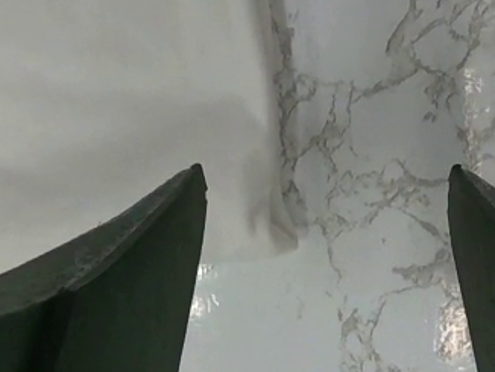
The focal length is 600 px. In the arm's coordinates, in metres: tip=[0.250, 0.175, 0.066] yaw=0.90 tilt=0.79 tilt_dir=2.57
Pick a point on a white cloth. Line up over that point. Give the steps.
White cloth: pixel (59, 40)
Spot straight below the gripper: (342, 148)
Offset right in the picture ~ -0.097 m
Offset up in the picture ~ 0.038 m
Picture right, in the arm's axes = (cos(yaw), sin(yaw)) = (cos(0.90), sin(0.90)) = (0.622, 0.783)
Picture up, in the arm's axes = (-sin(yaw), cos(yaw)) = (-0.783, 0.622)
Move = offset right * picture right + offset up * picture up = -0.097 * (0.622, 0.783) + 0.038 * (-0.783, 0.622) = (-0.090, -0.052) m
New position = tip + move = (0.250, 0.175) + (-0.090, -0.052) = (0.160, 0.123) m
Length of the move = sqrt((-0.090)**2 + (-0.052)**2) = 0.104 m
Already lined up (within 0.02 m)? 0.104 >= 0.02, so no
